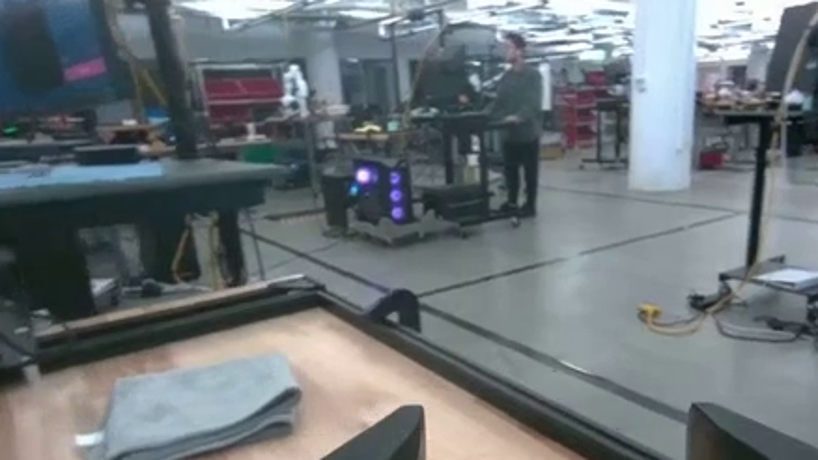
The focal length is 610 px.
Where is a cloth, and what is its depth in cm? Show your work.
Position in the image: (183, 412)
Edges: (96, 430), (297, 397)
Apparent span = sqrt((297 - 96)^2 + (430 - 397)^2) = 204 px
Actual span ≈ 16.6 cm
Depth = focal length * actual span / apparent span = 610 * 16.6 / 204 = 49.6 cm
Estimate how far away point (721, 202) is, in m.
5.410
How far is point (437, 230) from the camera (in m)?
4.838
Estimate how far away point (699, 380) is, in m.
2.458
